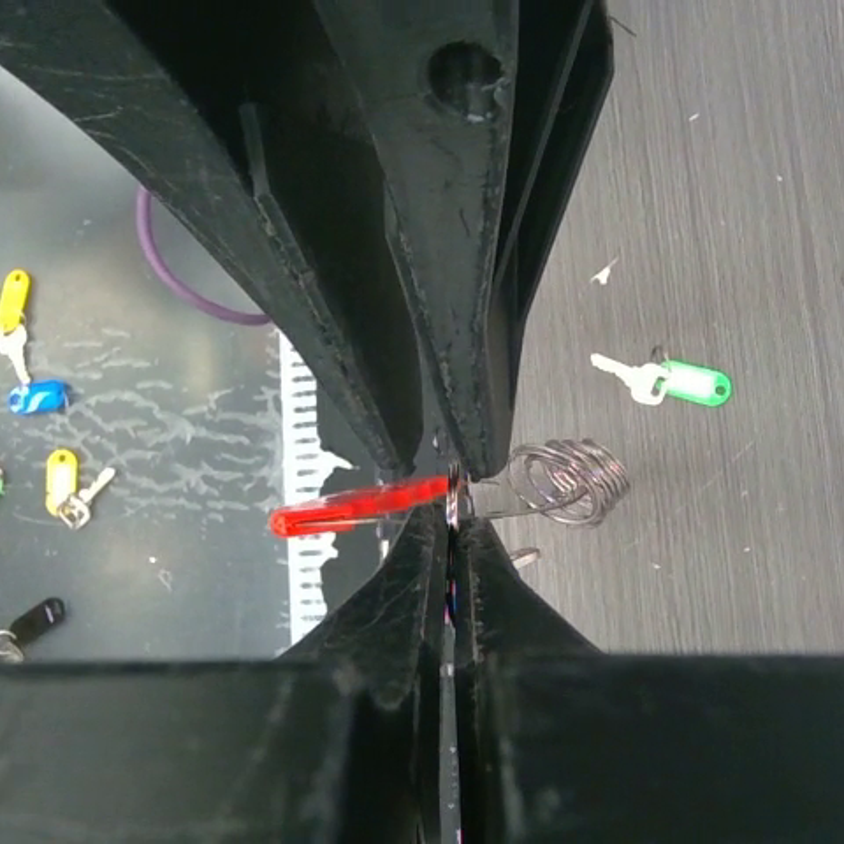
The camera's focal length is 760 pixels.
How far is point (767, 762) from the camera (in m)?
0.032
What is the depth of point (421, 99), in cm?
8.1
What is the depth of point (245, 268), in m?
0.107
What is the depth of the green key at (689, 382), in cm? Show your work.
Real size ≈ 4.0 cm
Edge pixels: (667, 377), (731, 393)
Apparent size = √((731 - 667)² + (393 - 377)²) = 66 px
Distance = focal length × real size / apparent size = 760 × 4.0 / 66 = 46.1 cm
